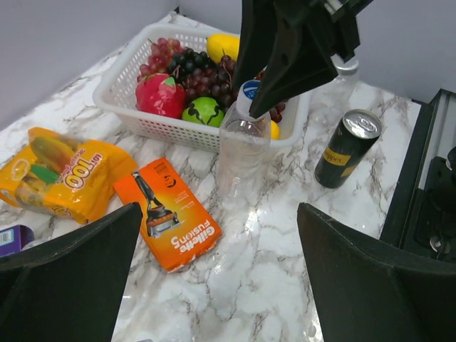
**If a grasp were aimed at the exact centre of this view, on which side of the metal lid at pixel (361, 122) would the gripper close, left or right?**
left

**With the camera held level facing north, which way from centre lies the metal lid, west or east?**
east

